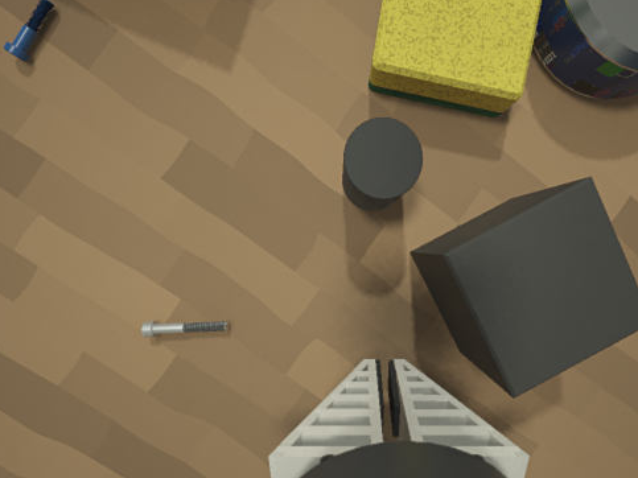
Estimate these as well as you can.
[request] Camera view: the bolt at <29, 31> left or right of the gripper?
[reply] left
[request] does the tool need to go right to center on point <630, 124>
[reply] yes
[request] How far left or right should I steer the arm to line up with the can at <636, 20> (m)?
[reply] right by 0.101m
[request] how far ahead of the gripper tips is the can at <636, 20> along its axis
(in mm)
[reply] 45mm
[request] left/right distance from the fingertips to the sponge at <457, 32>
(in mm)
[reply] right by 31mm
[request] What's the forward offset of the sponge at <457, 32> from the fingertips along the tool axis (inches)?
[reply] 2.0in
